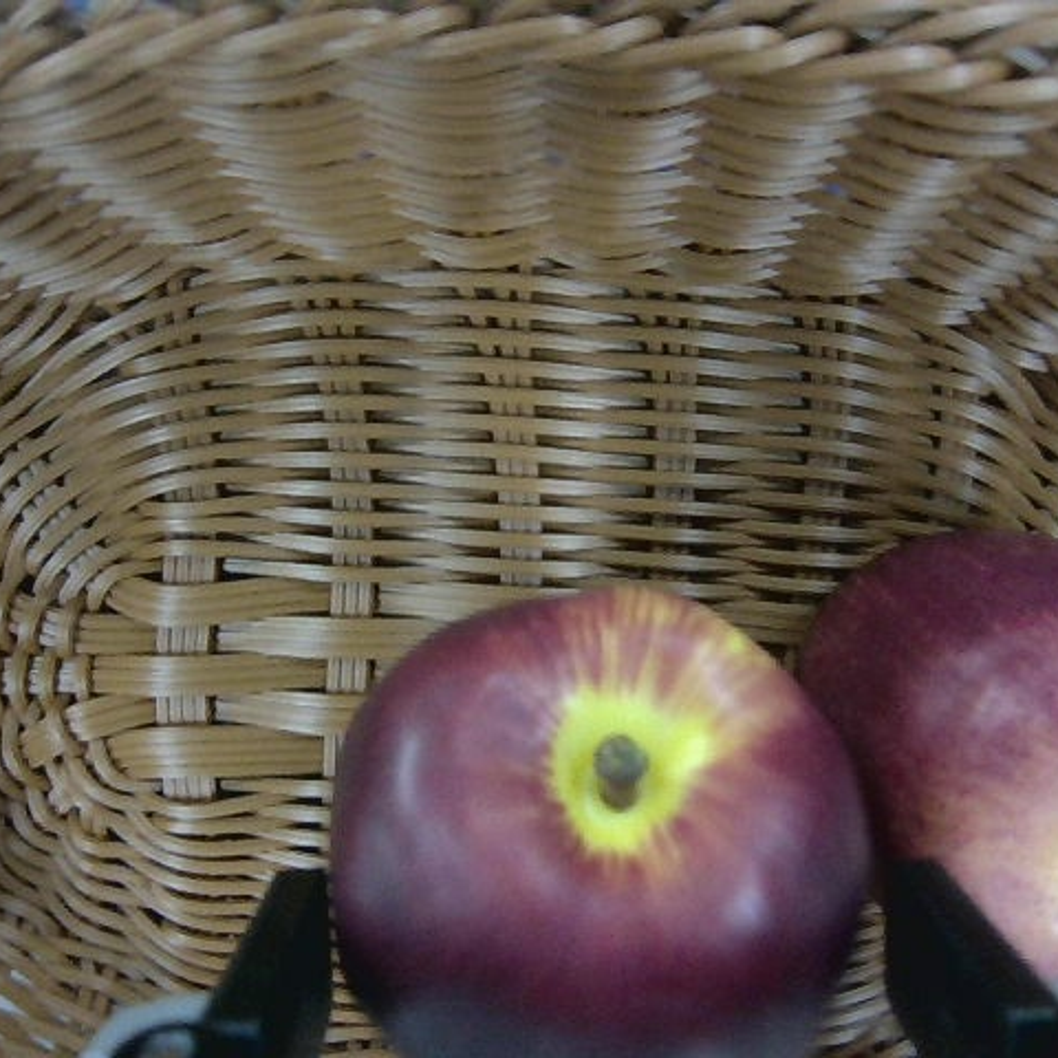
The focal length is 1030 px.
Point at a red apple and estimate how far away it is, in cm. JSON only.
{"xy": [602, 847], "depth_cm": 13.2}
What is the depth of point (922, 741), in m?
0.171
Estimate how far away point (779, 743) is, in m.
0.141
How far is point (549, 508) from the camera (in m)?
0.210
